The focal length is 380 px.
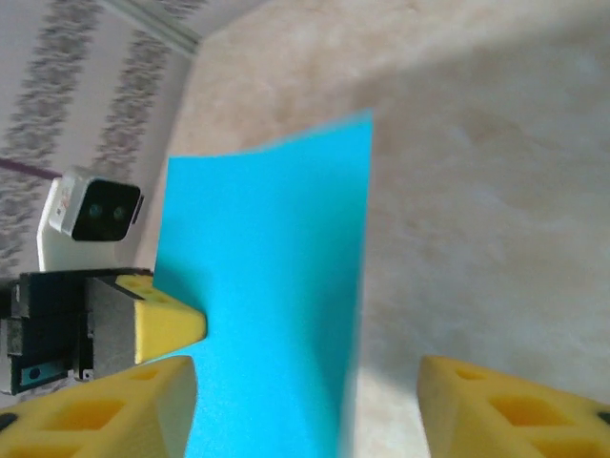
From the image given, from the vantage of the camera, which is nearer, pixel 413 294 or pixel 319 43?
pixel 413 294

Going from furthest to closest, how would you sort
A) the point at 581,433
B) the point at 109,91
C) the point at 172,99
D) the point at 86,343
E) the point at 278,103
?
the point at 172,99 → the point at 109,91 → the point at 278,103 → the point at 86,343 → the point at 581,433

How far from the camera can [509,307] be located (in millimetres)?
234

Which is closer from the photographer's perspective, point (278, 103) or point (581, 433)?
point (581, 433)

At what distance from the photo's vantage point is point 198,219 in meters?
0.21

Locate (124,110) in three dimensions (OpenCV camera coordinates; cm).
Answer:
(-35.2, -23.9, 72.5)

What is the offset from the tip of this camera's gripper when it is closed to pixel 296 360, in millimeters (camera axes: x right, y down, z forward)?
(-4, 22, 74)

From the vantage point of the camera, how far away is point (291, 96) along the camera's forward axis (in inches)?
18.24

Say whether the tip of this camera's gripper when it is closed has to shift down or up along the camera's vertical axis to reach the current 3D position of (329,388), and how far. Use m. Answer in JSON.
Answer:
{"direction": "down", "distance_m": 0.029}

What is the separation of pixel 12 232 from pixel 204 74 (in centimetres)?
42.9

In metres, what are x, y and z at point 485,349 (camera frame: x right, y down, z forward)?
(0.115, 0.074, 0.238)

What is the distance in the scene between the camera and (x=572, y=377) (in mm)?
203

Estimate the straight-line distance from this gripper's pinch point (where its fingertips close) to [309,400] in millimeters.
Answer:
77

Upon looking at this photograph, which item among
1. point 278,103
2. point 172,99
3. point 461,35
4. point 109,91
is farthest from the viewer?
point 172,99

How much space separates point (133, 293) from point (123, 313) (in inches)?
0.49

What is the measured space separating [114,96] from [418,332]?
2.329 feet

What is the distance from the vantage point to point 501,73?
274mm

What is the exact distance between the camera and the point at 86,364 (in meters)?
0.22

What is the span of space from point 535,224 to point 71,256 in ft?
0.97

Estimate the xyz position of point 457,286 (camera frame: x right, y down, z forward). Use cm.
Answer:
(10.6, 3.7, 26.1)

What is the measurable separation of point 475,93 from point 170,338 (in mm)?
275

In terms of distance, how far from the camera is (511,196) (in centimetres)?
24.9

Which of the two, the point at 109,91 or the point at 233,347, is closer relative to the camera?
the point at 233,347

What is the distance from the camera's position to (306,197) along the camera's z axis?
0.17m

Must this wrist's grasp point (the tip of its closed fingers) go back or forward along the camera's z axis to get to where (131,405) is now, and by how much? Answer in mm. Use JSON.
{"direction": "back", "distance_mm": 26}

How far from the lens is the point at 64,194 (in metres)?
0.22

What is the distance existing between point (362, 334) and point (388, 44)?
10.86 inches
